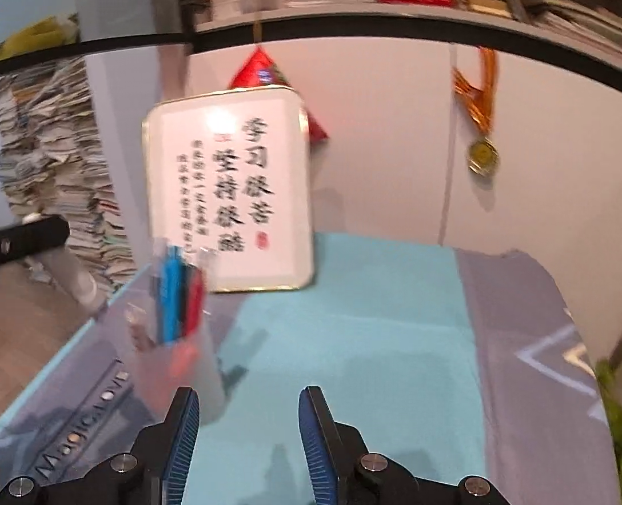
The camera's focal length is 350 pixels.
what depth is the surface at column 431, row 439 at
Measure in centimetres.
23.5
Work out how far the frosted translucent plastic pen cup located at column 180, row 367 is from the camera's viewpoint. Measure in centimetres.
21.2
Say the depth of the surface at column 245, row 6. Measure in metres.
0.587
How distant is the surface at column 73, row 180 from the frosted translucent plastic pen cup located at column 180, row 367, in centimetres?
106.0
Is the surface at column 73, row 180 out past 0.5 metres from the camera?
yes
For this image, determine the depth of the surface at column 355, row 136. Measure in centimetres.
63.1
